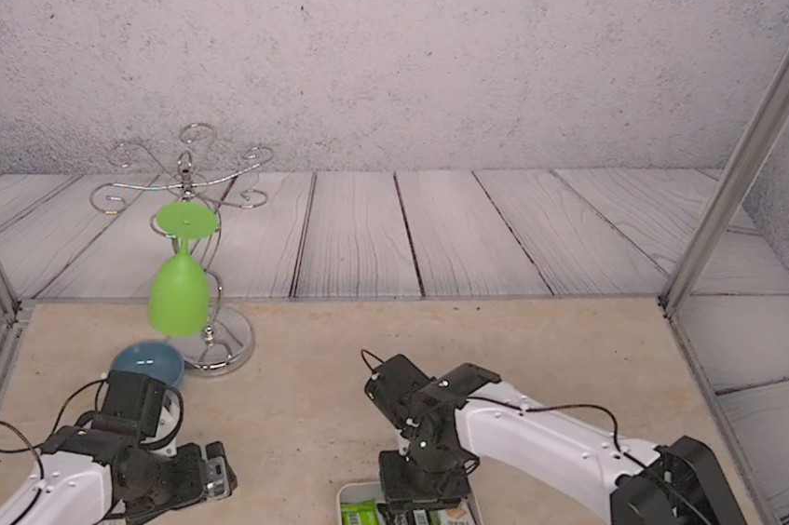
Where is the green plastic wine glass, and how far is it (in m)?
(178, 300), 0.909 m
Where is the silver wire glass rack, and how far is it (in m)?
(224, 345), 1.221 m
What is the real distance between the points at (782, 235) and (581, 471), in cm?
68.9
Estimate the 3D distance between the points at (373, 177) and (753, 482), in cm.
73.5
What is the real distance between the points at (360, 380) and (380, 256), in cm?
22.4
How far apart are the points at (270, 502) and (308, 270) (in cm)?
43.0
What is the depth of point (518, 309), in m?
1.240
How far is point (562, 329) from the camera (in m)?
1.199
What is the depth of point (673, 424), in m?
1.075
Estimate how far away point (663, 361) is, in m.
1.169
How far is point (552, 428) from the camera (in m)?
0.596
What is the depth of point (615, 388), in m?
1.131
